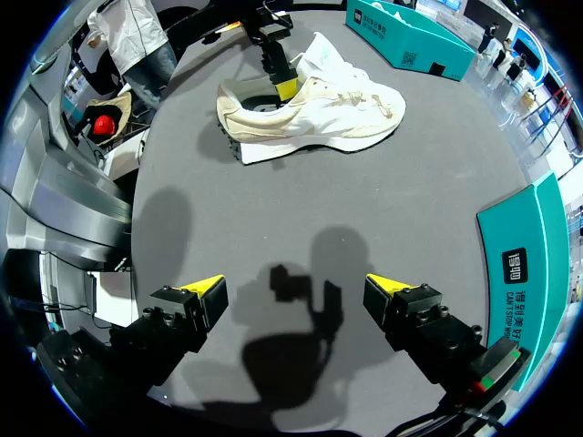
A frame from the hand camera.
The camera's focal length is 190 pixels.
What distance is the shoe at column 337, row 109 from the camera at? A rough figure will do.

Roughly 9 inches.

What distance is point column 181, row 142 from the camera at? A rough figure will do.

Roughly 12 inches.

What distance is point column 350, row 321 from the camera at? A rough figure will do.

Roughly 8 inches.

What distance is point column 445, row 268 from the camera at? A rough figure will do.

Roughly 8 inches.

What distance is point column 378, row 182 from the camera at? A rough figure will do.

Roughly 10 inches.

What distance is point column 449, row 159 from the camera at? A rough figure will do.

Roughly 10 inches.

